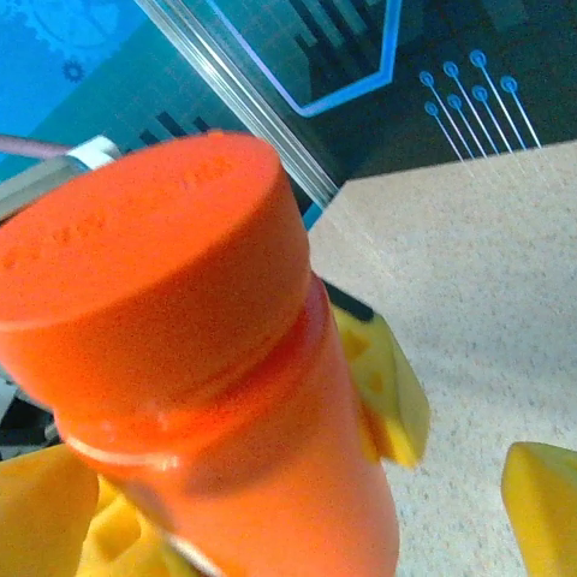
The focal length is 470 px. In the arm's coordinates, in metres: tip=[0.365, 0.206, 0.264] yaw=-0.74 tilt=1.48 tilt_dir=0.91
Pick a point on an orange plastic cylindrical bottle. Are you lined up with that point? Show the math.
Orange plastic cylindrical bottle: at (152, 299)
Spot straight below the gripper: (298, 468)
Offset right in the image ≈ 0.020 m, ignoring height (the point only appears left of the landing spot because of the viewpoint)
Offset up in the image ≈ -0.016 m, ignoring height (the point only appears above the landing spot because of the viewpoint)
Image right, in the arm's axes = (cos(yaw), sin(yaw)) = (cos(-0.74), sin(-0.74)) = (0.738, -0.674)
Image up, in the arm's axes = (-sin(yaw), cos(yaw)) = (0.674, 0.738)
Move = offset right × image right + offset up × image up = 0.020 × (0.738, -0.674) + (-0.016) × (0.674, 0.738) = (0.004, -0.025) m
Target = tip + move = (0.365, 0.206) + (0.004, -0.025) = (0.369, 0.181) m
Length of the move = √(0.004² + (-0.025)²) = 0.025 m
Lined up (within 0.02 m)? 0.025 ≥ 0.02, so no
